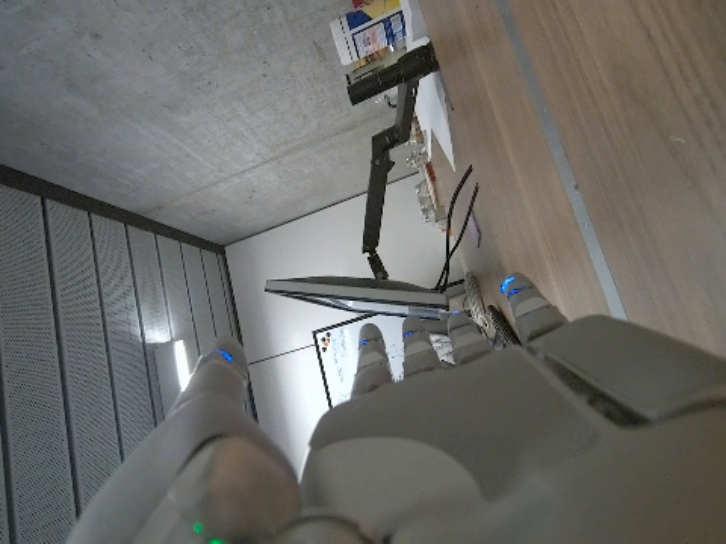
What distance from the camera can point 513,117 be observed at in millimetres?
348

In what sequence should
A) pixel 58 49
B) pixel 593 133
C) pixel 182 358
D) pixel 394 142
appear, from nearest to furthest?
pixel 593 133, pixel 394 142, pixel 58 49, pixel 182 358

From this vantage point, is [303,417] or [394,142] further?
[303,417]

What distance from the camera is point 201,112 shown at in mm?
1343

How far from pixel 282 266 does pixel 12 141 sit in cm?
148.8

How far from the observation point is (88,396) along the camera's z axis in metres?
1.32

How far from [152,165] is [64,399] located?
3.171 ft

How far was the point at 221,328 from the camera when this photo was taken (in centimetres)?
227.9

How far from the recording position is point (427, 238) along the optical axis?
2.24m

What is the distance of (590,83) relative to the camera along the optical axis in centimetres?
21.4

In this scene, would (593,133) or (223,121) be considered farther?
(223,121)

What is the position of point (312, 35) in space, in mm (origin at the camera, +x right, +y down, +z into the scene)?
(-174, -736, 1172)

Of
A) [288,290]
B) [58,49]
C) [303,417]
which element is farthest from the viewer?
[303,417]

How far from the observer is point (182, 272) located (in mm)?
2069

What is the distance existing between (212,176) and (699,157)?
6.187 feet

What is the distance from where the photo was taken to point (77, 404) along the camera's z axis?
4.188 ft

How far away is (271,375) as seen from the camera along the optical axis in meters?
2.35

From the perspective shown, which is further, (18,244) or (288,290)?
(18,244)

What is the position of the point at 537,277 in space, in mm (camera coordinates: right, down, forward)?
(207, 7, 405)

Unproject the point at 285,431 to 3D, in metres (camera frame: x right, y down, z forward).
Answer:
(-0.544, 1.026, 2.275)

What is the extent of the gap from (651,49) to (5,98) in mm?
1609

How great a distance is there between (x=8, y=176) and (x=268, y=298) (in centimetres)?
144.5

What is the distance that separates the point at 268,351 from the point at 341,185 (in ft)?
3.92
